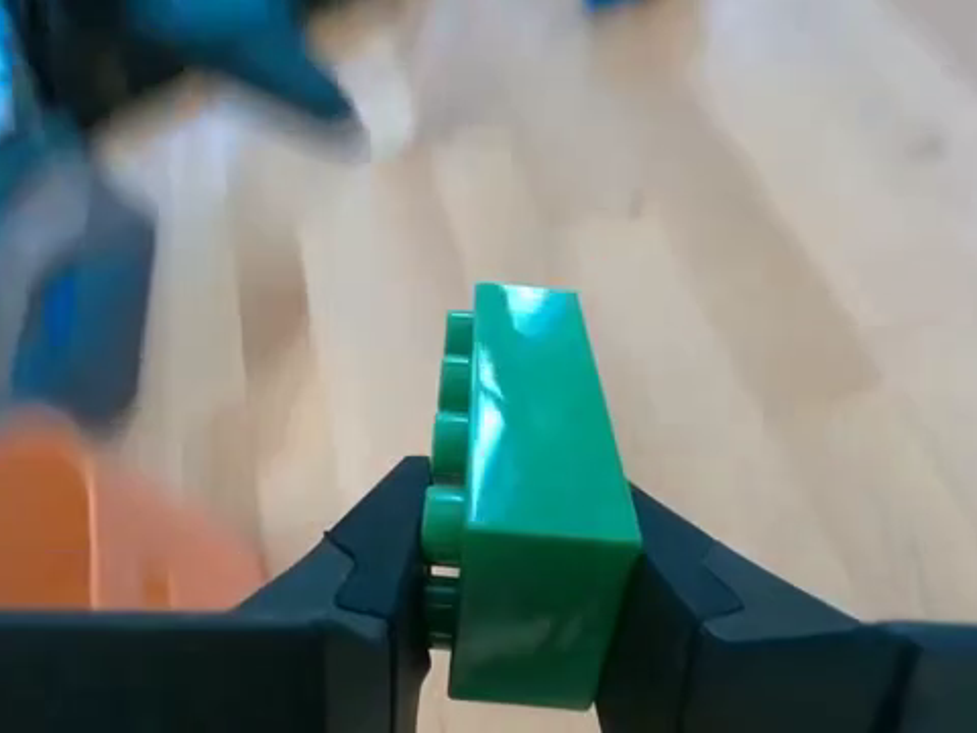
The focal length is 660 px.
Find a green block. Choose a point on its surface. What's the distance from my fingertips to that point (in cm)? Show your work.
Where the fingertips would meet: at (502, 488), depth ≈ 11.0 cm
Green block: at (528, 522), depth ≈ 7.1 cm
Ahead = object depth - fingertip depth = 7.1 - 11.0 = -3.9 cm
Right of the fingertips ≈ -0.1 cm
Down from the fingertips ≈ -0.3 cm
Distance = sqrt(ahead^2 + right^2 + down^2) = sqrt((-3.9)^2 + (-0.1)^2 + (-0.3)^2) = 3.9 cm
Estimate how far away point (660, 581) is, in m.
0.07
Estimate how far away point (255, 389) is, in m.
0.38
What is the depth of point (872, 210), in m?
0.28
